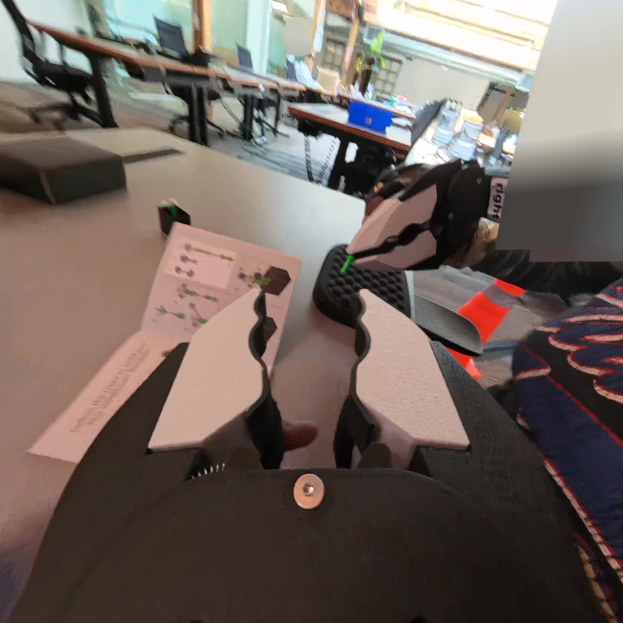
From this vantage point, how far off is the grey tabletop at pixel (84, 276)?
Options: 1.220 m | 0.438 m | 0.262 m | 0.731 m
0.262 m
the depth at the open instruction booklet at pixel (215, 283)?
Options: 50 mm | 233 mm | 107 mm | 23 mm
233 mm
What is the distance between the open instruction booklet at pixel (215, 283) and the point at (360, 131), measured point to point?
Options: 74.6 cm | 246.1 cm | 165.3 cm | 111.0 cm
165.3 cm
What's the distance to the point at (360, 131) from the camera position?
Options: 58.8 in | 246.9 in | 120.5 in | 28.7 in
58.8 in
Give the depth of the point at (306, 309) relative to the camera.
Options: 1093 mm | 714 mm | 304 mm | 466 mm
304 mm
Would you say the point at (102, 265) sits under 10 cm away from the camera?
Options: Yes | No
No
